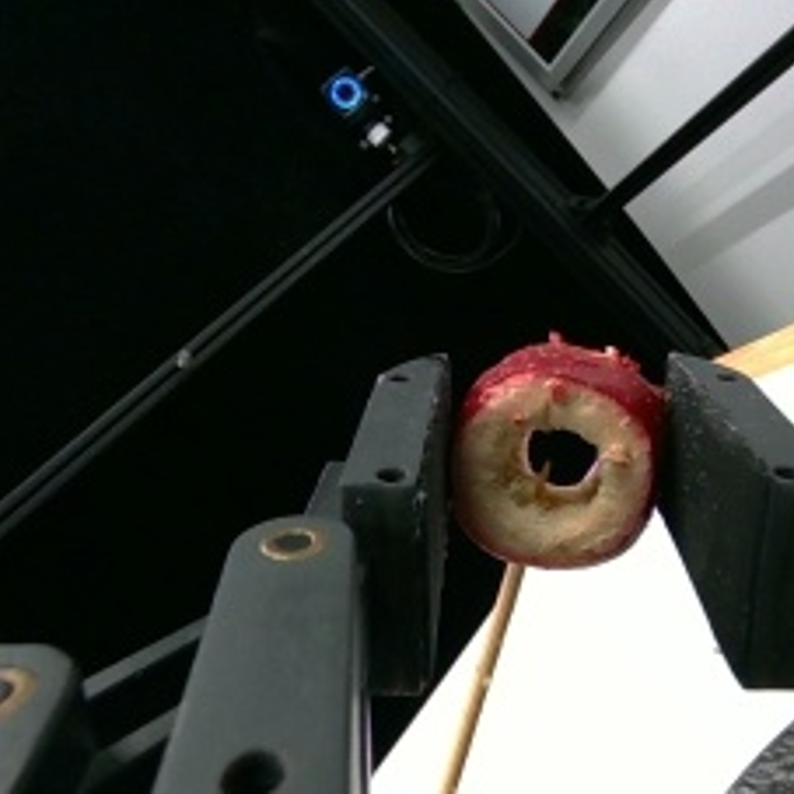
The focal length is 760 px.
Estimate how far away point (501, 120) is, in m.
1.40
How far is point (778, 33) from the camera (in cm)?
124.8
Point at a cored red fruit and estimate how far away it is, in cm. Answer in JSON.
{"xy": [557, 386], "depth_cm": 8.2}
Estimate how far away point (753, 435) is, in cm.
7.6
